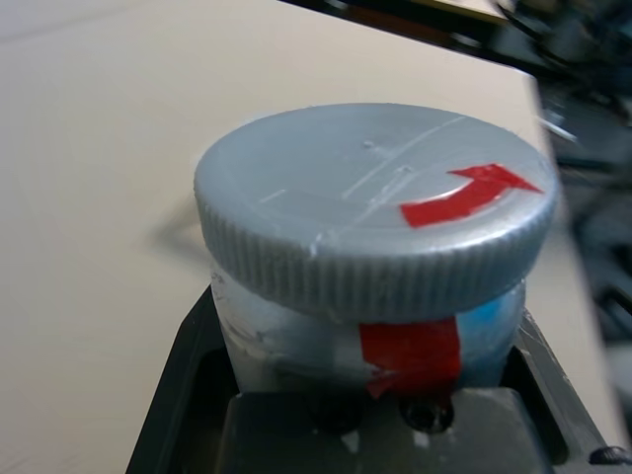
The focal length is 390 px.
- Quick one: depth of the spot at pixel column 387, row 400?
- 61 mm.
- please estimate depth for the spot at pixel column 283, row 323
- 61 mm.
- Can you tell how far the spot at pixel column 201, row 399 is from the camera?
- 74 mm.
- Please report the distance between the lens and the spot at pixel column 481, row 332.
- 63 mm.
